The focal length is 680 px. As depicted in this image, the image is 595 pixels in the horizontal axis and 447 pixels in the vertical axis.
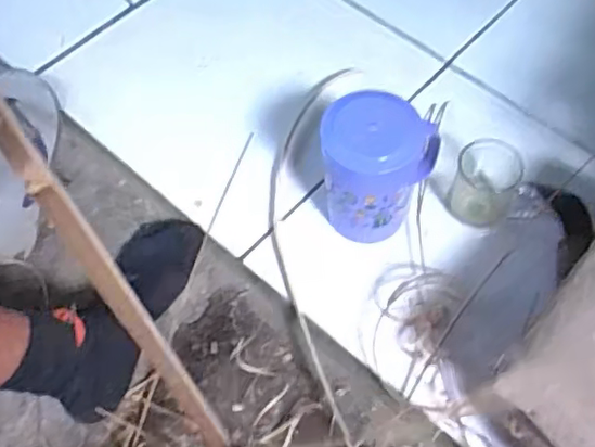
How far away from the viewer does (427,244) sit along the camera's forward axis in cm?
77.5

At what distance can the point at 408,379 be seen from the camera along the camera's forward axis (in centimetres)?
70.2

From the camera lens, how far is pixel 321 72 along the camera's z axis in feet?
2.939

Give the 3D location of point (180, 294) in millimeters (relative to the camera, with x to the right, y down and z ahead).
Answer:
(-135, 83, 806)

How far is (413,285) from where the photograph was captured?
71.5cm

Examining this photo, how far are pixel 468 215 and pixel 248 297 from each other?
273mm

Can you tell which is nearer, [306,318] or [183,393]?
[183,393]

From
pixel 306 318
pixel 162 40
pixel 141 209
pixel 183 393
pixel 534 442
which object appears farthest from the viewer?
pixel 162 40

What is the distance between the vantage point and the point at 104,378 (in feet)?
2.293

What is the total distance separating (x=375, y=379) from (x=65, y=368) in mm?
312

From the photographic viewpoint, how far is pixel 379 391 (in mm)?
724

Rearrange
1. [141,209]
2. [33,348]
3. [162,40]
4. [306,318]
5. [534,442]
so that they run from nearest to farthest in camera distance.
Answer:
[534,442] < [33,348] < [306,318] < [141,209] < [162,40]

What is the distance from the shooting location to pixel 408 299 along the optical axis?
28.63 inches

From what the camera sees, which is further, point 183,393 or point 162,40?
point 162,40

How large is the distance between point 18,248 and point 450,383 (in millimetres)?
522

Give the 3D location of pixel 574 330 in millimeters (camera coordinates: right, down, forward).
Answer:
(233, 90, 560)

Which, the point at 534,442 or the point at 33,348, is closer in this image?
the point at 534,442

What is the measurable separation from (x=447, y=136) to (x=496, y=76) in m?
0.140

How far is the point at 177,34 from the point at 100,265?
1.954ft

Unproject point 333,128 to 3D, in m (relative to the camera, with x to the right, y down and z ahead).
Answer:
(0.035, -0.093, 0.667)

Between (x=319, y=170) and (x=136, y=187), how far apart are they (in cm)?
22.9

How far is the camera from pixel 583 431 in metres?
0.533

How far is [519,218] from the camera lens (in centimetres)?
75.0
